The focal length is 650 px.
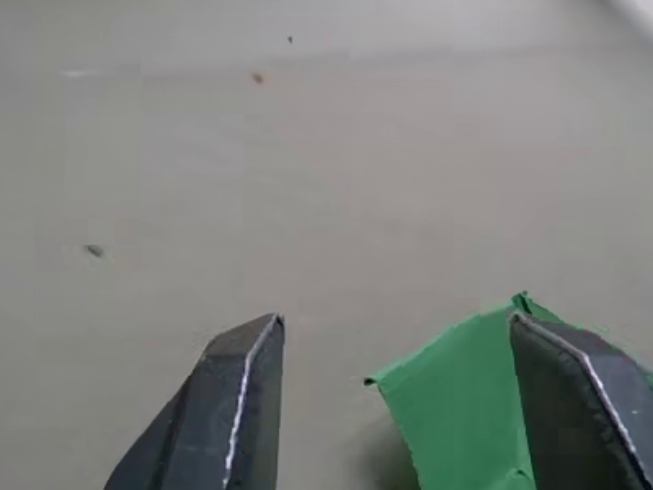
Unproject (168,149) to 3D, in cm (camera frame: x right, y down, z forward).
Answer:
(-3.8, -2.3, 16.1)

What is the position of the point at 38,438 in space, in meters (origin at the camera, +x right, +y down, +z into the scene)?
(-0.048, 0.032, 0.105)

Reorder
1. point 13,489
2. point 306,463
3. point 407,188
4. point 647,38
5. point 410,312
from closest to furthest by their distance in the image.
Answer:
point 13,489 → point 306,463 → point 410,312 → point 407,188 → point 647,38

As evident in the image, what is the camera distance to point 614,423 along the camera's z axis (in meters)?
0.065

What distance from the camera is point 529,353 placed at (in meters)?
0.086

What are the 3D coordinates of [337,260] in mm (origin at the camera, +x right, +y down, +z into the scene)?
(3, 4, 163)

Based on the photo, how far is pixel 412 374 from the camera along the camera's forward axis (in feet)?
0.452

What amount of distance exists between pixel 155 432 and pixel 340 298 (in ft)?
0.293

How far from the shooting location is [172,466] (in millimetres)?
63

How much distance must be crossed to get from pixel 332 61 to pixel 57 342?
0.143m

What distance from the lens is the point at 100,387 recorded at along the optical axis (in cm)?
11.5

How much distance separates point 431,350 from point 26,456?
8.3 cm

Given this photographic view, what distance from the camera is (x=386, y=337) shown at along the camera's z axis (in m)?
0.153

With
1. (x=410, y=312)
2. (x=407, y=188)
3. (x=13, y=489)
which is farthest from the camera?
(x=407, y=188)

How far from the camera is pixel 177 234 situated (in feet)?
0.476

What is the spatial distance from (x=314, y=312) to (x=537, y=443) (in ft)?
0.237

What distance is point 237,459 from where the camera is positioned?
6.3 cm

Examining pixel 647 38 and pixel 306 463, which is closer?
pixel 306 463

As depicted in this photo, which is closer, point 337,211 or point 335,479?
point 335,479

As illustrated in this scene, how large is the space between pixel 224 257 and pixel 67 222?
33mm

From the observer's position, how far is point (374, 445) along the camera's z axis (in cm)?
13.1
